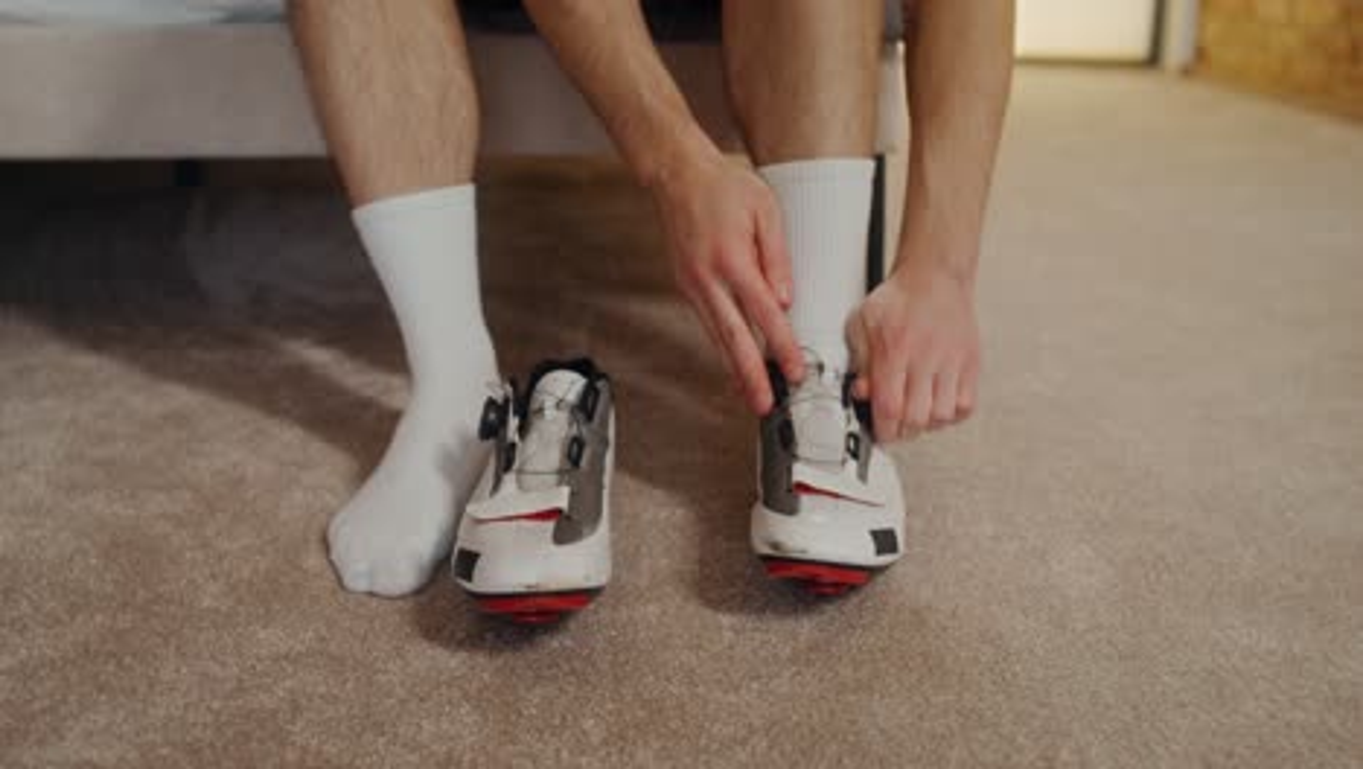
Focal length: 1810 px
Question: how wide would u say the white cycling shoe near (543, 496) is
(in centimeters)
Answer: 8.3 centimeters

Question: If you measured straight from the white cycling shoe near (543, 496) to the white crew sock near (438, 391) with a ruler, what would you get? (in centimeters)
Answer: 16.8 centimeters

